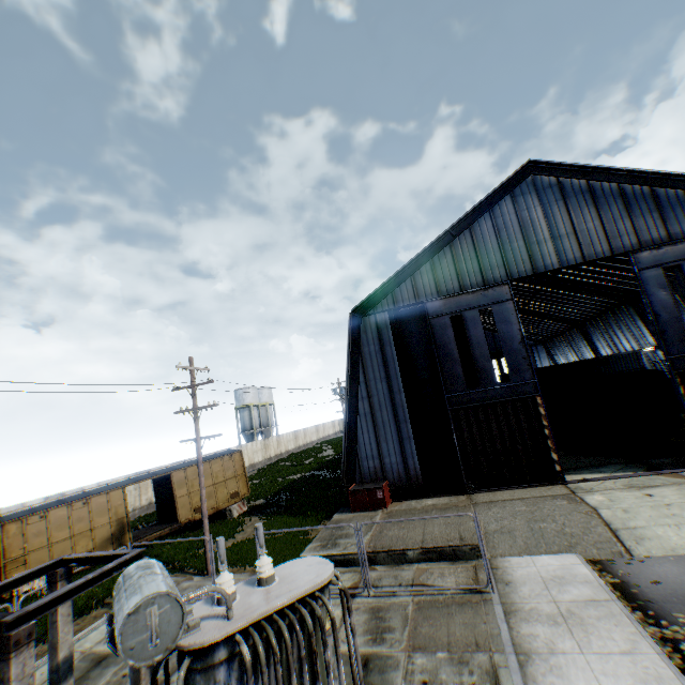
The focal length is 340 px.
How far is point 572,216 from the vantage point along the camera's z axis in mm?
18359

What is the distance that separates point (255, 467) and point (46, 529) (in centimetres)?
3063

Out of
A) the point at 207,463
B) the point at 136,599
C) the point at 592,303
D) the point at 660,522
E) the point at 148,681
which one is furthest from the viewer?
the point at 592,303

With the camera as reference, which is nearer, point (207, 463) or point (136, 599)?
point (136, 599)

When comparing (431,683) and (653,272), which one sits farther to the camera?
(653,272)

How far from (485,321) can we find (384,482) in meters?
47.3

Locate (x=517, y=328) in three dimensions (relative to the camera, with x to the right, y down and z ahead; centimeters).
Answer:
(930, -77, 1820)

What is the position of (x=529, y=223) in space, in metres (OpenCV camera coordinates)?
(10.31, -6.59, 18.91)

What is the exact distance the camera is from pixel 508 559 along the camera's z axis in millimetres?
11516

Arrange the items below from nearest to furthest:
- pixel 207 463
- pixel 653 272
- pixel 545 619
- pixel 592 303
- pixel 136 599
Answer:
pixel 136 599 → pixel 545 619 → pixel 653 272 → pixel 207 463 → pixel 592 303

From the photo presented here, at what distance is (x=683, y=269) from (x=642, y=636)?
16744 millimetres

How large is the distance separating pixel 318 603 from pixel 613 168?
2315 cm

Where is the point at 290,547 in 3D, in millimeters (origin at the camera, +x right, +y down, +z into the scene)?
(-2442, 9640, 16109)

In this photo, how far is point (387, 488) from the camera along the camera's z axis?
1842cm

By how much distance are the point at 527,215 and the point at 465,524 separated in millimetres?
16191

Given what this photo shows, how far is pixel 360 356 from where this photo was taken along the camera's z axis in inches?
807

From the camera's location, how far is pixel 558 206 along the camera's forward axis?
18625 millimetres

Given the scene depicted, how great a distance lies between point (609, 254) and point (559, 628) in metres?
17.2

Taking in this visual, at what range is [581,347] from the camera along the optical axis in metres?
47.0

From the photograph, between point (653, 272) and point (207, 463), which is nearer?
point (653, 272)

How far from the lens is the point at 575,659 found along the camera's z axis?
708 cm

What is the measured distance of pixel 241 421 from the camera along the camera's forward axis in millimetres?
60625

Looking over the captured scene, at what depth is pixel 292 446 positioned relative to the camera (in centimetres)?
5869
